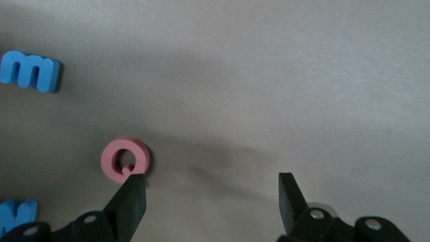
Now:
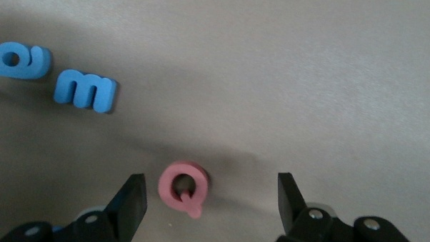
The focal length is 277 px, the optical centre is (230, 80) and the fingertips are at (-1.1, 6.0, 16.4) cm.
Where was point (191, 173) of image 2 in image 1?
[132, 149]
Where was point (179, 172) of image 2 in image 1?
[120, 147]
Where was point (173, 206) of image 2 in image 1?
[115, 179]
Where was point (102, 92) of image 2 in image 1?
[44, 72]
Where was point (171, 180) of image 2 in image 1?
[112, 154]
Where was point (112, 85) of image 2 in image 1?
[54, 66]
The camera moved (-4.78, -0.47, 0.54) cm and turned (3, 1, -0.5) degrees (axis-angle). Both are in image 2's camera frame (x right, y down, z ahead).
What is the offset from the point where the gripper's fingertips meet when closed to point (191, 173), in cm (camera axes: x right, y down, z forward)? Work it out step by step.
Same point in image 1: (132, 149)
Lens distortion: small
Without the rotation = (132, 149) rotated by (-3, -1, 0.5) degrees = (124, 164)
Shift in x = 124 - 191 = -67 px
Pixels from centre = 124 - 230 = -106 px
Depth = (focal length · move right - pixels from centre · move ahead) / shift = (277 · (-4.78) - (-106) · 0.54) / (-67) = (-1324.06 - (-57.24)) / (-67) = -1266.82 / (-67) = 18.9 cm
Right of the camera = (x - centre x) · depth / focal length = (191 - 230) · 18.9 / 277 = -2.7 cm
Down from the camera = (y - centre y) · depth / focal length = (173 - 80) · 18.9 / 277 = 6.3 cm
From the fingertips = (right, down, depth) - fingertips = (-2.7, 6.3, 18.9) - (-1.1, 6.0, 16.4) = (-1.6, 0.3, 2.5) cm
Between the fingers? no
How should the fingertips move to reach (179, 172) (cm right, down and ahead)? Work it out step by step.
Same point in image 1: (120, 147)
Lens distortion: small
Without the rotation = (120, 147) rotated by (-3, -1, 0.5) degrees = (112, 162)
Shift in x = 112 - 179 = -67 px
Pixels from centre = 112 - 230 = -118 px
Depth = (focal length · move right - pixels from centre · move ahead) / shift = (277 · (-4.78) - (-118) · 0.54) / (-67) = (-1324.06 - (-63.72)) / (-67) = -1260.34 / (-67) = 18.8 cm
Right of the camera = (x - centre x) · depth / focal length = (179 - 230) · 18.8 / 277 = -3.5 cm
Down from the camera = (y - centre y) · depth / focal length = (172 - 80) · 18.8 / 277 = 6.2 cm
From the fingertips = (right, down, depth) - fingertips = (-3.5, 6.2, 18.8) - (-1.1, 6.0, 16.4) = (-2.4, 0.2, 2.4) cm
Between the fingers? no
